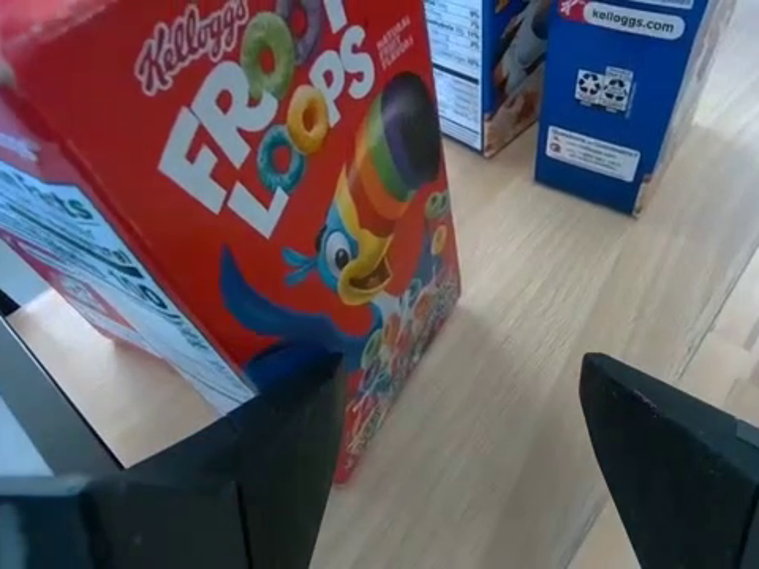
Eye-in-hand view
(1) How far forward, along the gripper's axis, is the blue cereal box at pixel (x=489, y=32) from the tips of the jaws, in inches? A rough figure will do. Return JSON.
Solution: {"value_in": 4}
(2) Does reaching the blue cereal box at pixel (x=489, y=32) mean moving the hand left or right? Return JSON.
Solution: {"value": "right"}
